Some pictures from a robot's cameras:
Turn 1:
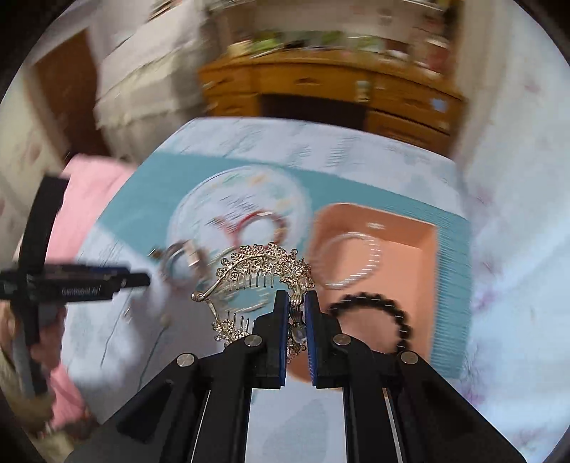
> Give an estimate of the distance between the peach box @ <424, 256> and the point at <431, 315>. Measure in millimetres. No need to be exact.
80
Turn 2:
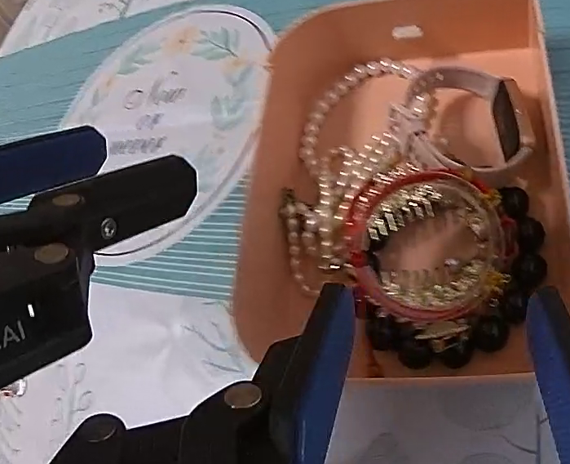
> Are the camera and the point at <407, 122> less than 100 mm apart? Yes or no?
No.
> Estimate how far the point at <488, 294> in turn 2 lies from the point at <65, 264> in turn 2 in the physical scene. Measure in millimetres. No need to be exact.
152
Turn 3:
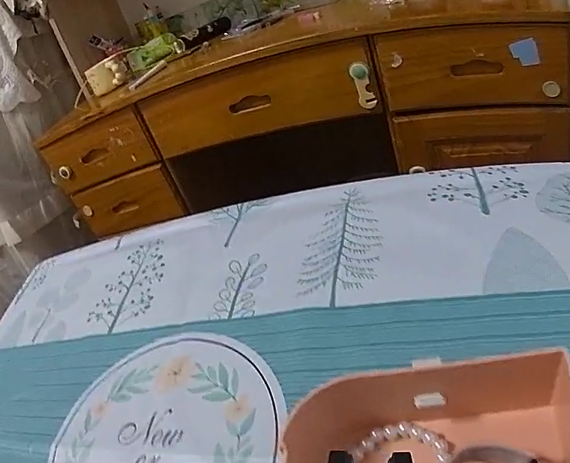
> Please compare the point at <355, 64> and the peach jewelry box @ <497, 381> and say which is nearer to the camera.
peach jewelry box @ <497, 381>
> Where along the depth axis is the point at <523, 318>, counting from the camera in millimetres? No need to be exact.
249
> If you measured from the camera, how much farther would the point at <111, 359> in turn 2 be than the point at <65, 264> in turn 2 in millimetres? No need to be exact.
181
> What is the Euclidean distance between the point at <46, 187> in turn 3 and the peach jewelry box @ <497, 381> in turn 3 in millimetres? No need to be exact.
1294
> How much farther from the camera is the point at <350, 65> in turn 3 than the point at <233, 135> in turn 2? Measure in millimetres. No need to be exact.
493
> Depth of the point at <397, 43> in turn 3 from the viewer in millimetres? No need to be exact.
739
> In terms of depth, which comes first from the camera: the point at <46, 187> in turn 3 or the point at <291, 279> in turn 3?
point at <291, 279> in turn 3
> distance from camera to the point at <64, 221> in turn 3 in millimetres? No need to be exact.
1241
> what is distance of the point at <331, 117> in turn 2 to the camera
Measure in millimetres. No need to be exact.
265
